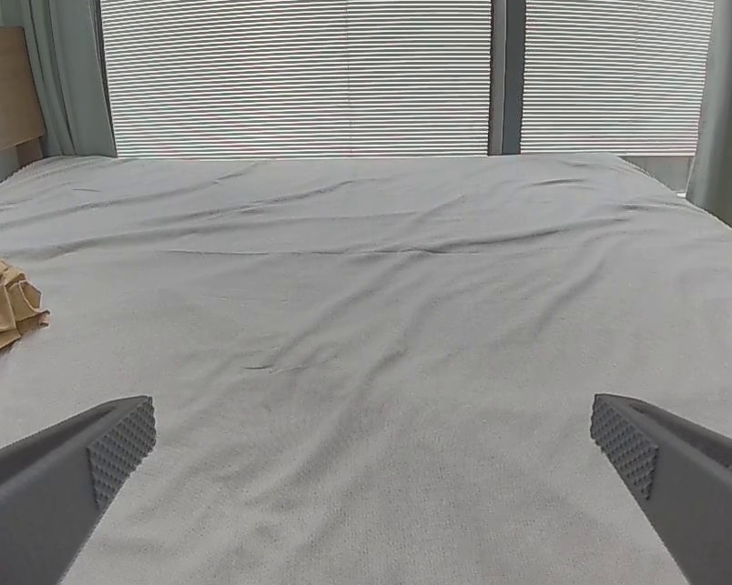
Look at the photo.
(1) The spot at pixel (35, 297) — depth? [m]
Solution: 0.643
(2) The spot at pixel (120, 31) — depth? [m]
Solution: 1.355
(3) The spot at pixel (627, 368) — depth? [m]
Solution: 0.540
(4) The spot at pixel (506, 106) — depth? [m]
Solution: 1.365
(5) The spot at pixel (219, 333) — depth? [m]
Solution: 0.644
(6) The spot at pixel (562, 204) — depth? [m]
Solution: 1.024
